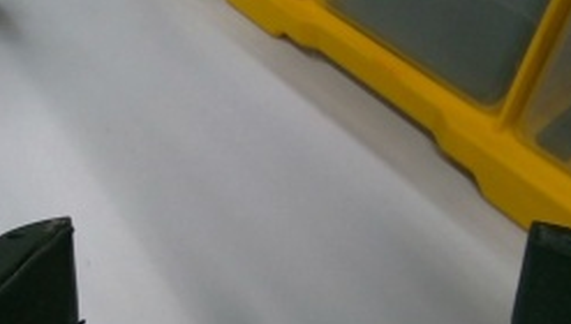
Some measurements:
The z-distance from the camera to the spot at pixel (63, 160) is 0.227 m.
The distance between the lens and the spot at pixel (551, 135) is 0.187 m.
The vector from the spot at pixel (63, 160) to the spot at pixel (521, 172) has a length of 0.192 m.
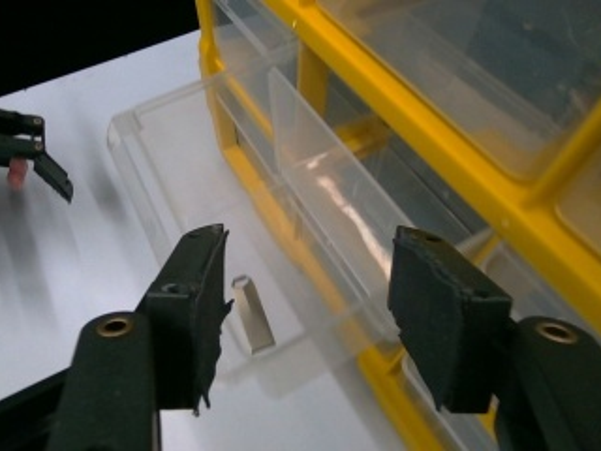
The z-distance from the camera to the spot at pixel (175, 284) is 0.073 m.
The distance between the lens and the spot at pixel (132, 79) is 0.482 m.
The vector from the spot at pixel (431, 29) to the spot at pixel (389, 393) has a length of 0.225 m.
